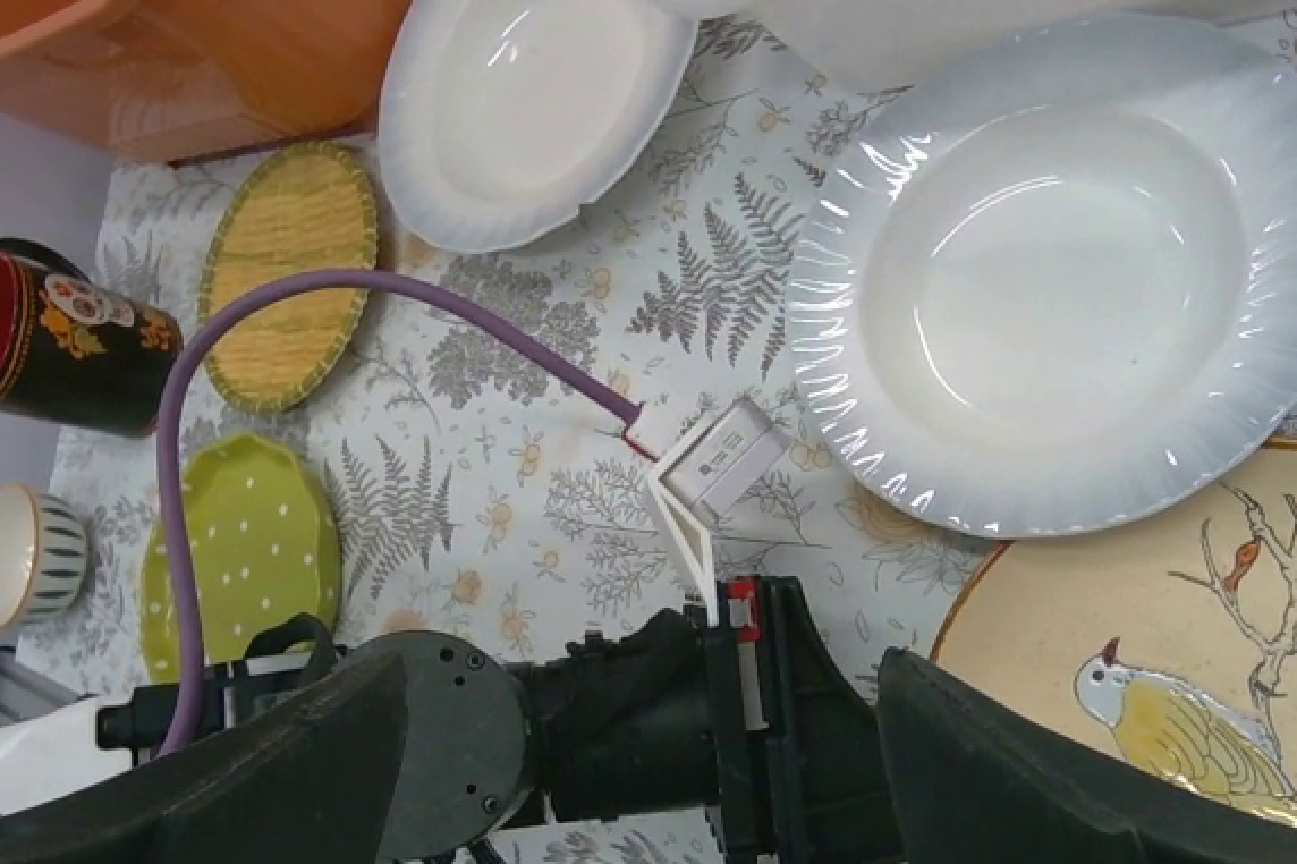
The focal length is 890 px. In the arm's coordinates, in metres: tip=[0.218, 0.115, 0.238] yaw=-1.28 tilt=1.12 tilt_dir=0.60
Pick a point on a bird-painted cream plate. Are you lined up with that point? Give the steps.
Bird-painted cream plate: pixel (1196, 640)
Going straight down, the gripper lands at: (963, 685)
Offset right in the picture: about 0.075 m
Offset up in the picture: about 0.015 m
Picture right, in the arm's axes = (cos(yaw), sin(yaw)) = (cos(-1.28), sin(-1.28)) = (0.287, -0.958)
Picture up, in the arm's axes = (-sin(yaw), cos(yaw)) = (0.958, 0.287)
Move = offset right * picture right + offset up * picture up = 0.075 * (0.287, -0.958) + 0.015 * (0.958, 0.287) = (0.036, -0.068) m
Target = tip + move = (0.218, 0.115) + (0.036, -0.068) = (0.254, 0.047) m
Length of the move = sqrt(0.036^2 + (-0.068)^2) = 0.077 m
Lined up (within 0.02 m)? 0.077 >= 0.02, so no
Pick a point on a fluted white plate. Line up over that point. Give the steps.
Fluted white plate: pixel (520, 103)
Going straight down, the gripper lands at: (963, 685)
Offset right in the picture: about -0.214 m
Offset up in the picture: about 0.314 m
Picture right, in the arm's axes = (cos(yaw), sin(yaw)) = (cos(-1.28), sin(-1.28)) = (0.287, -0.958)
Picture up, in the arm's axes = (-sin(yaw), cos(yaw)) = (0.958, 0.287)
Move = offset right * picture right + offset up * picture up = -0.214 * (0.287, -0.958) + 0.314 * (0.958, 0.287) = (0.239, 0.295) m
Target = tip + move = (0.218, 0.115) + (0.239, 0.295) = (0.457, 0.410) m
Length of the move = sqrt(0.239^2 + 0.295^2) = 0.380 m
Lined up before moving (within 0.02 m)? 0.380 >= 0.02, so no
